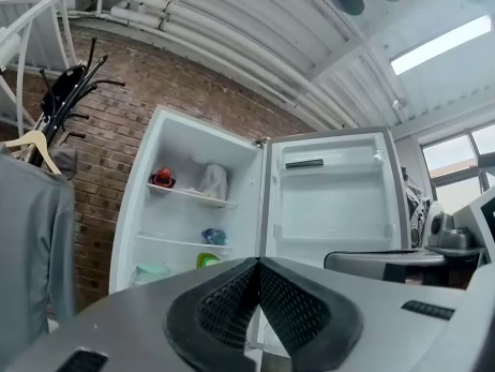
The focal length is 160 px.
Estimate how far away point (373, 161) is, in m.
0.46
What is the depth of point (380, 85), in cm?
173.9
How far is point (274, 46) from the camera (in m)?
1.49
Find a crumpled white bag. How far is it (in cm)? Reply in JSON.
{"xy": [213, 180], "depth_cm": 83.0}
